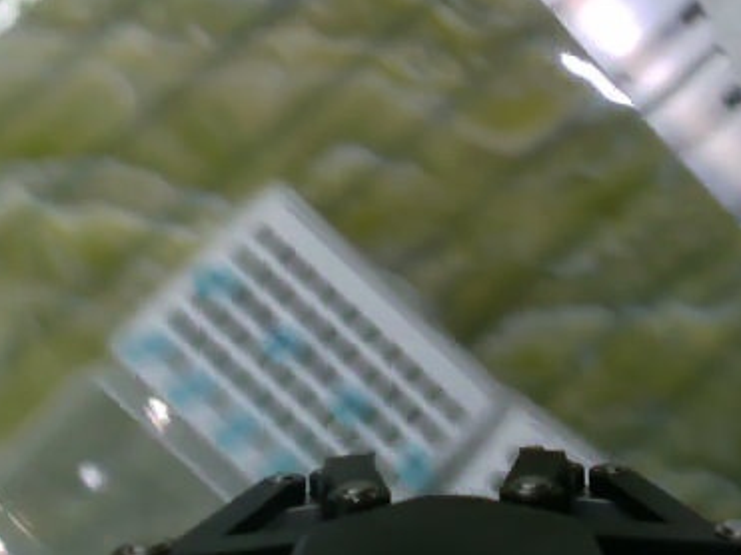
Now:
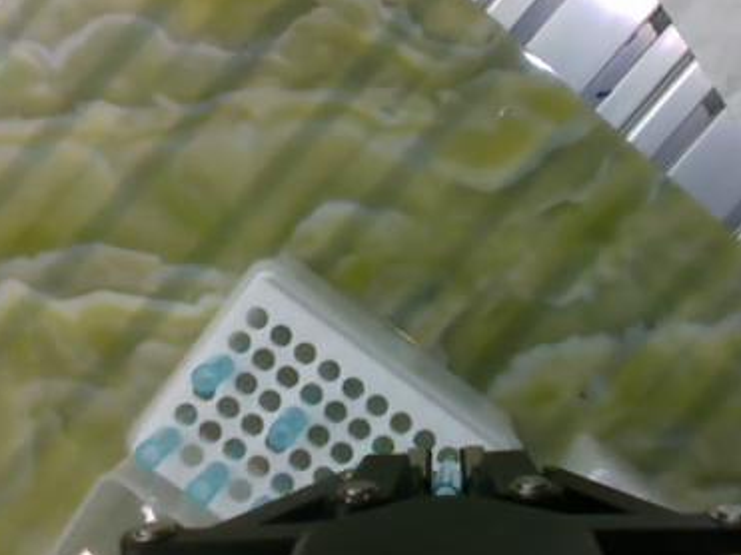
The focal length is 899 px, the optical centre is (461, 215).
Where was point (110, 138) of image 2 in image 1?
[138, 62]
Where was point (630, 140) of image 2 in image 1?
[650, 124]
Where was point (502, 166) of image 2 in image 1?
[520, 133]
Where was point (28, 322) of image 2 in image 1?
[24, 228]
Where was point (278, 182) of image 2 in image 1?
[298, 122]
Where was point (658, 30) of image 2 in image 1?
[686, 21]
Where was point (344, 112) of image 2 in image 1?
[373, 64]
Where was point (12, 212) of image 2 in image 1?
[29, 119]
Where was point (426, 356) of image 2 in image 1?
[418, 306]
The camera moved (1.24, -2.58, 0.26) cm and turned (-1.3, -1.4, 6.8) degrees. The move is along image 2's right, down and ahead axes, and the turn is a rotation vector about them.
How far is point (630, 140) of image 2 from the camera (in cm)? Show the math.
Same point in image 1: (650, 124)
Lens distortion: small
Without the rotation = (650, 124) rotated by (1.3, 1.4, -6.8) degrees = (660, 80)
Shift in y = 80 - 140 = -60 px
Pixels from centre = 80 - 215 = -135 px
Depth = (focal length * move down - pixels from centre * move ahead) / shift = (899 * (-2.58) - (-135) * 0.26) / (-60) = (-2319.42 - (-35.1)) / (-60) = -2284.32 / (-60) = 38.1 cm
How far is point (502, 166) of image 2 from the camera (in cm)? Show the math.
Same point in image 1: (520, 133)
Lens distortion: small
Without the rotation = (520, 133) rotated by (1.3, 1.4, -6.8) degrees = (531, 105)
Shift in y = 105 - 166 = -61 px
Pixels from centre = 105 - 215 = -110 px
Depth = (focal length * move down - pixels from centre * move ahead) / shift = (899 * (-2.58) - (-110) * 0.26) / (-61) = (-2319.42 - (-28.6)) / (-61) = -2290.82 / (-61) = 37.6 cm
